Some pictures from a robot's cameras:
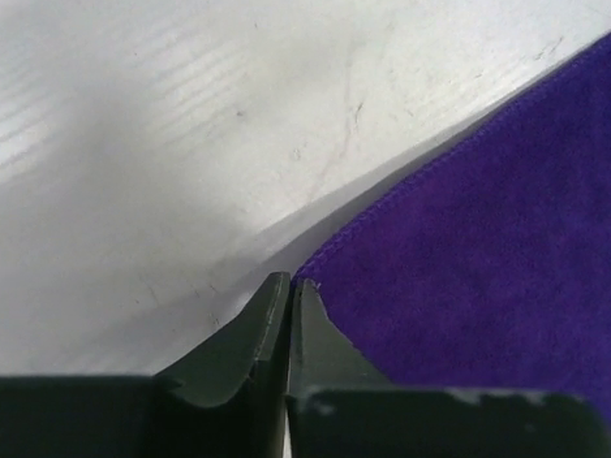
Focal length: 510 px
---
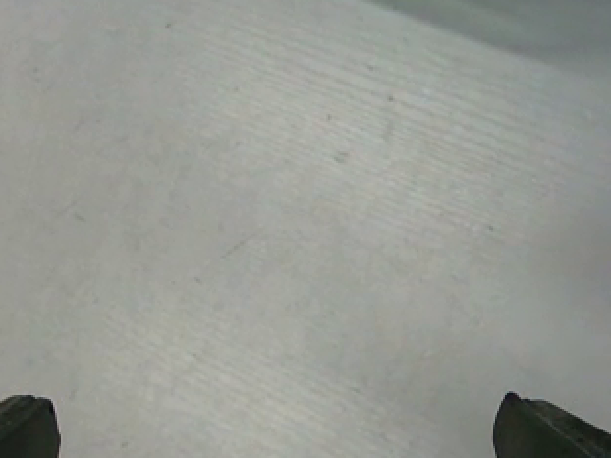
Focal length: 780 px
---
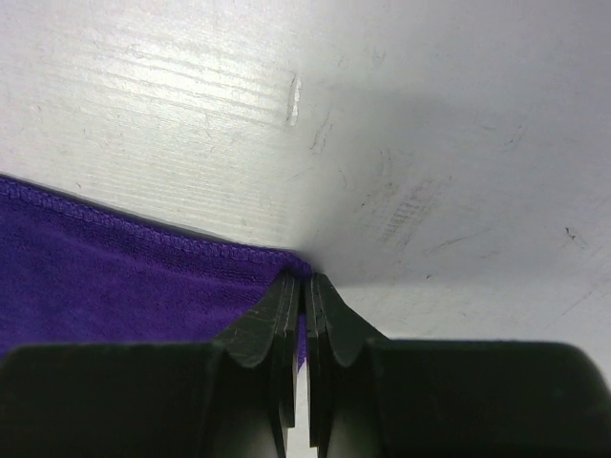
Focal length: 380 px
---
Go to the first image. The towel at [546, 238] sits 8 inches from the camera.
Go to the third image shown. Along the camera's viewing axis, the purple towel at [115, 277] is 6 inches out.
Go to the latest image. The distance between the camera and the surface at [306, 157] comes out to 4 inches.
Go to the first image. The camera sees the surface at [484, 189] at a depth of 7 inches.
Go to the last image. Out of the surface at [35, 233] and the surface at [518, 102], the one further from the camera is the surface at [35, 233].
